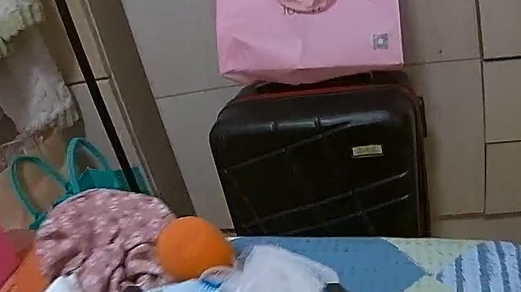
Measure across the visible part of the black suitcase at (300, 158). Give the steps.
Physical span ≈ 35.4 cm
Edge pixels: (215, 163), (423, 153)
Span in the image = √((423 - 215)² + (163 - 153)²) = 208 px
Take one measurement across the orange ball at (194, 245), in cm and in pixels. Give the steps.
Physical span ≈ 4.2 cm
Edge pixels: (157, 259), (223, 235)
Span in the image = √((223 - 157)² + (259 - 235)²) = 70 px
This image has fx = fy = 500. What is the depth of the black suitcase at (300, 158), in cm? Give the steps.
Distance from the camera = focal length × physical span / span in the image = 500 × 35.4 / 208 = 85.1 cm
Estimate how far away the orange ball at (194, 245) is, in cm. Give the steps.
Distance from the camera = focal length × physical span / span in the image = 500 × 4.2 / 70 = 30.0 cm
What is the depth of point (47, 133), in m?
1.247
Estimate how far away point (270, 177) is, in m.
0.853
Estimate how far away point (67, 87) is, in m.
1.293
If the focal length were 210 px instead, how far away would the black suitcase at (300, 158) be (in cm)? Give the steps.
Distance from the camera = focal length × physical span / span in the image = 210 × 35.4 / 208 = 35.7 cm
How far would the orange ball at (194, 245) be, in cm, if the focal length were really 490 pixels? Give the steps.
Distance from the camera = focal length × physical span / span in the image = 490 × 4.2 / 70 = 29.4 cm
